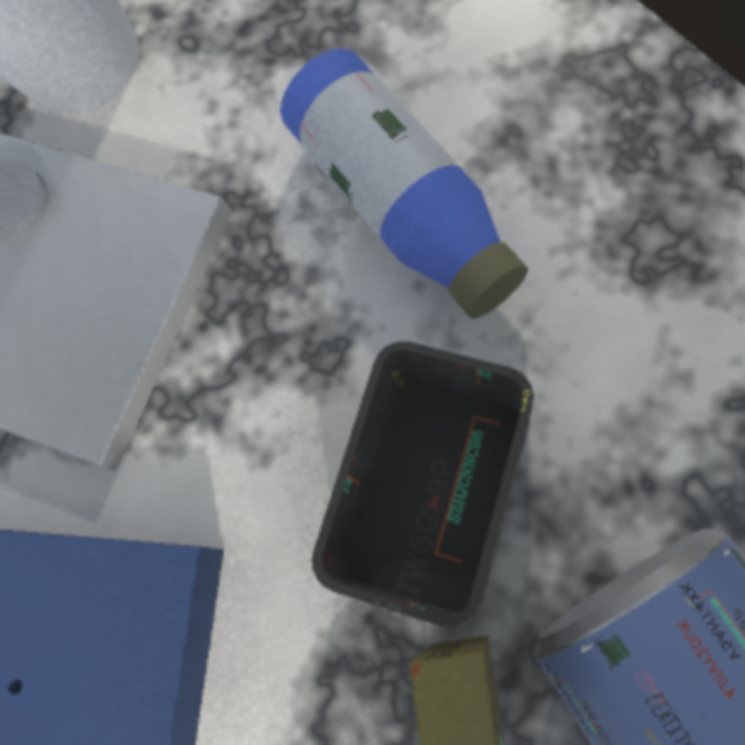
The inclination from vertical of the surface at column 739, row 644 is 68 deg.
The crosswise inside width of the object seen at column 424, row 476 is 2.0 inches.
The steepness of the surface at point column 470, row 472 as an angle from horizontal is 0 deg.
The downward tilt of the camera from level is 72 deg.
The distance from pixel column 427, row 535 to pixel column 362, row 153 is 6.0 inches.
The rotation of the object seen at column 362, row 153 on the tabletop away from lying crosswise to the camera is 53 deg.
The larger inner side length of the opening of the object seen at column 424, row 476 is 3.3 inches.
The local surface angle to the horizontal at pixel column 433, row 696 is 0 deg.
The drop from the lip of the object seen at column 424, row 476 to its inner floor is 1.8 inches.
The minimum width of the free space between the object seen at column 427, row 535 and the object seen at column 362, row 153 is 0.9 inches.
